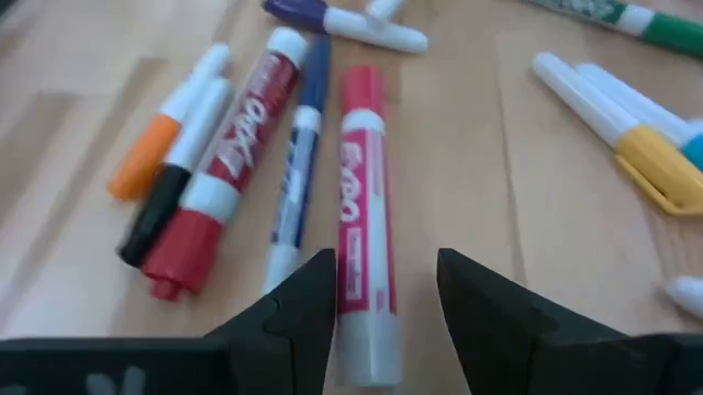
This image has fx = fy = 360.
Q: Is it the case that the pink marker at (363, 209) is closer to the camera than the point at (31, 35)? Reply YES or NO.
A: YES
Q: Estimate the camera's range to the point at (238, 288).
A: 12 cm
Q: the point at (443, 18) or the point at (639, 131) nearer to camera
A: the point at (639, 131)
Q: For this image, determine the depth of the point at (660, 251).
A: 12 cm
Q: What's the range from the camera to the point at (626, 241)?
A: 12 cm
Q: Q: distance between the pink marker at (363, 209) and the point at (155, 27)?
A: 17 cm
